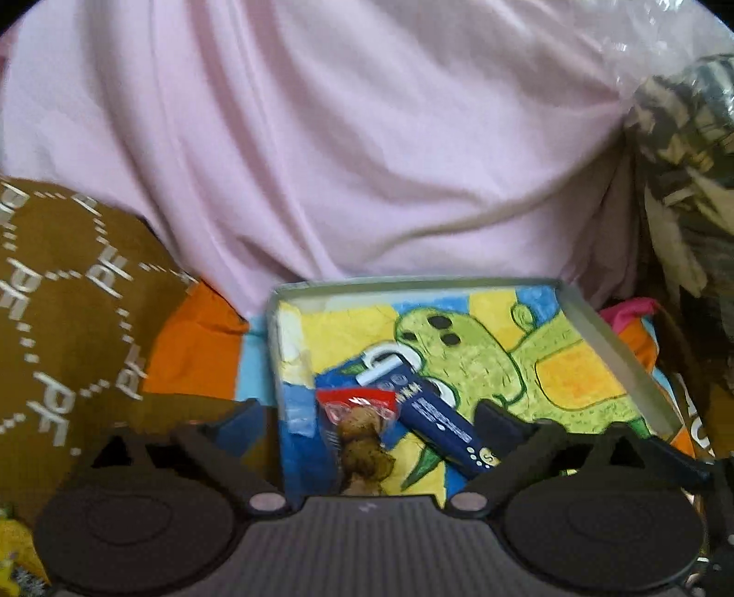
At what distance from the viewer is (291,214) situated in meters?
0.28

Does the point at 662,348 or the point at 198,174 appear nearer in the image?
the point at 198,174

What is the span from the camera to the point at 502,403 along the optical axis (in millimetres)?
262

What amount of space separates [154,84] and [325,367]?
264 mm

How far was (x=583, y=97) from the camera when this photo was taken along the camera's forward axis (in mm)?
319

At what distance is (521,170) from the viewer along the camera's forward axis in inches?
12.70

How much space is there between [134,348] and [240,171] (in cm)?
16.1

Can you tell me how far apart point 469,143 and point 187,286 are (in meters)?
0.29

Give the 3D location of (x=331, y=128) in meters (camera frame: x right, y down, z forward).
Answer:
(-0.030, -0.144, 0.264)

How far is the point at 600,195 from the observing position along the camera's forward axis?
0.39 meters

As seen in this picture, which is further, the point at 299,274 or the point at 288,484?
the point at 299,274

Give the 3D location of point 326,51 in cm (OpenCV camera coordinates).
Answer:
(-3.5, -21.2, 23.7)

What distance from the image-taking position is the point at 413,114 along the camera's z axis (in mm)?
281

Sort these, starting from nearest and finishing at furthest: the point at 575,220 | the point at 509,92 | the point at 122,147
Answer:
1. the point at 122,147
2. the point at 509,92
3. the point at 575,220

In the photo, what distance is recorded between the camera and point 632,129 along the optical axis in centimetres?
28.8

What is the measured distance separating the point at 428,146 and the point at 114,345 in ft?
0.97

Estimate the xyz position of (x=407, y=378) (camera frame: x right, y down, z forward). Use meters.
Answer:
(0.033, 0.064, 0.269)

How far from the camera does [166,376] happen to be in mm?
205

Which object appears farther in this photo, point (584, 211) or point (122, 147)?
point (584, 211)

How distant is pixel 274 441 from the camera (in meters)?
0.20

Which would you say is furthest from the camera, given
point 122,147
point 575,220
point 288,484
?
point 575,220

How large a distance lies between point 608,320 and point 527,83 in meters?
0.29

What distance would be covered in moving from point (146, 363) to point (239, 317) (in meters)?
0.10
